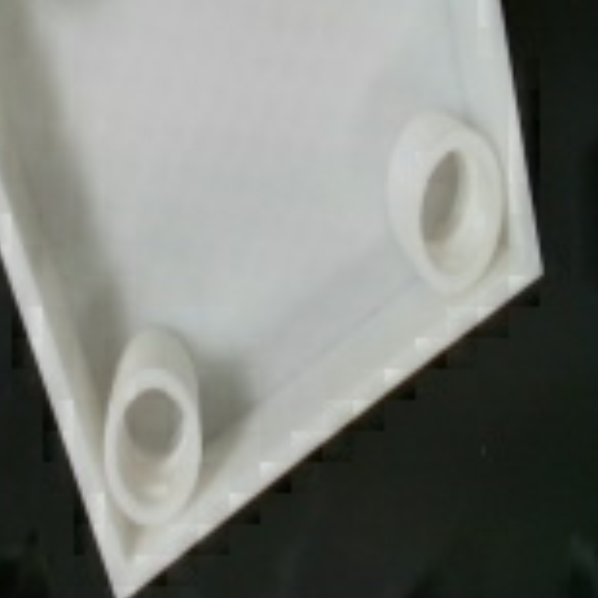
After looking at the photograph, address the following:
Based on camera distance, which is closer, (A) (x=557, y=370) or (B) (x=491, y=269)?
(B) (x=491, y=269)

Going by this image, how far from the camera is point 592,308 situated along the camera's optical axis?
0.875 ft

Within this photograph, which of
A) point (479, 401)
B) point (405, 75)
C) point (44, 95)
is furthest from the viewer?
point (479, 401)

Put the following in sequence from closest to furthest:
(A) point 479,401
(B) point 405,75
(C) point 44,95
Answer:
(C) point 44,95, (B) point 405,75, (A) point 479,401

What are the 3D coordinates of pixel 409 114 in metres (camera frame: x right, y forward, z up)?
(0.042, 0.232, 0.039)

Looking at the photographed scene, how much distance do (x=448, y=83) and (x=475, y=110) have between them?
1.2 centimetres

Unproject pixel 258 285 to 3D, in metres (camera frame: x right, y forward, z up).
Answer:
(-0.016, 0.232, 0.003)

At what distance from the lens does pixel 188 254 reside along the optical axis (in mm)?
225

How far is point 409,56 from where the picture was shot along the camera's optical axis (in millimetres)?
228

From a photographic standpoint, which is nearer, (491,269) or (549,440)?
(491,269)

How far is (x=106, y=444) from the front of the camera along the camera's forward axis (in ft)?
0.663

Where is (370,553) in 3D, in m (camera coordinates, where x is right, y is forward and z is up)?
(0.031, 0.266, -0.061)

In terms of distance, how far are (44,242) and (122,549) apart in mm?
66

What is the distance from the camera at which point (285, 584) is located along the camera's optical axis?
0.260m

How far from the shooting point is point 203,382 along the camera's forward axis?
23.5cm

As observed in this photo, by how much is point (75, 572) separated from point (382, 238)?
141 mm

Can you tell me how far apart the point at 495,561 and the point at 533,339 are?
0.194ft

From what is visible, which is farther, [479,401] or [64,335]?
[479,401]

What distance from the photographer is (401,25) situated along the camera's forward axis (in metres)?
0.226

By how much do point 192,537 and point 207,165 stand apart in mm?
75

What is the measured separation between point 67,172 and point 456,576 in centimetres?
18.9

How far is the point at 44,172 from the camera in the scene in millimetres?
210

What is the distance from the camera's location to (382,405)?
0.836 ft
